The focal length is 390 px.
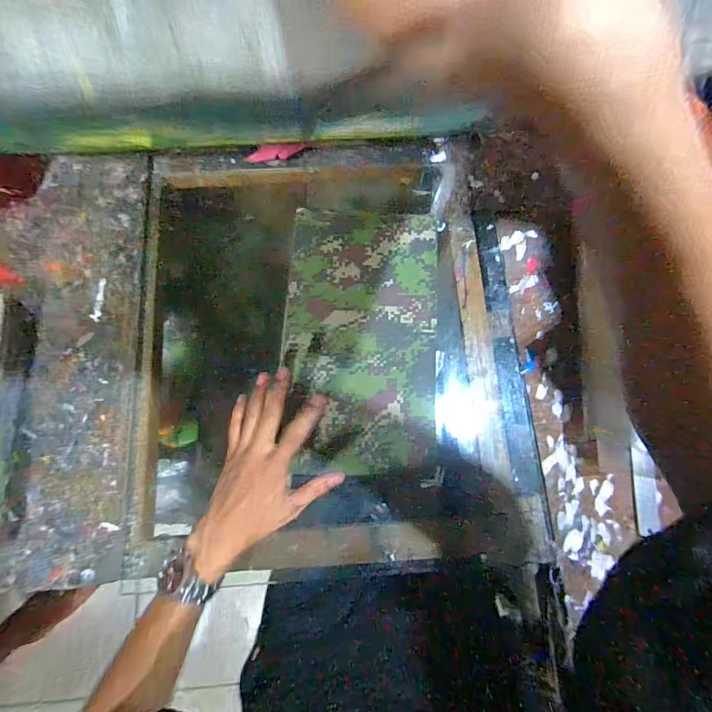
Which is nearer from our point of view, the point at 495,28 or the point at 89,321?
the point at 495,28

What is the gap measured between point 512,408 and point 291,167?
1.616 feet

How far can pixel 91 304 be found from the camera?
54.7cm

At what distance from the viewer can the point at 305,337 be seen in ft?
1.750

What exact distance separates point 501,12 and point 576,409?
509mm

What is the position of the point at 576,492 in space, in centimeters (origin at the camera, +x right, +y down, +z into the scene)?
(27.8, 17.3, 49.7)

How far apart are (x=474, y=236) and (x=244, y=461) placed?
0.445 meters

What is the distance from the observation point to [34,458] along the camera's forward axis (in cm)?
49.0

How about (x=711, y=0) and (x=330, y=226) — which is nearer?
(x=711, y=0)

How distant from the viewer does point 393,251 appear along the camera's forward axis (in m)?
0.569

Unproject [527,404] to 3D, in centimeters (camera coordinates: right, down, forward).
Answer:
(22.9, 6.5, 52.5)

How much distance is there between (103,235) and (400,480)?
54.5cm

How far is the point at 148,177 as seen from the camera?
23.33 inches

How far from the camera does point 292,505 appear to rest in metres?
0.412

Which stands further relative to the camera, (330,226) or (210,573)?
(330,226)

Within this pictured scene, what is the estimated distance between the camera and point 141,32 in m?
0.538

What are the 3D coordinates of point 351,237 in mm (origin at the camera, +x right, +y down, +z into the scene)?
(-6, -171, 571)

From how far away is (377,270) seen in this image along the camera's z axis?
0.562 meters

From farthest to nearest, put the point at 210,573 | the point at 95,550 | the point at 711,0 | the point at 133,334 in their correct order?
the point at 133,334 → the point at 95,550 → the point at 210,573 → the point at 711,0

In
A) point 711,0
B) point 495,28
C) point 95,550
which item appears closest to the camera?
point 495,28

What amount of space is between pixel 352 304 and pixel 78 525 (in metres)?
0.437

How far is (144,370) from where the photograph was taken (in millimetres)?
528

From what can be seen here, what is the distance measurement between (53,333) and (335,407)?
0.392 metres
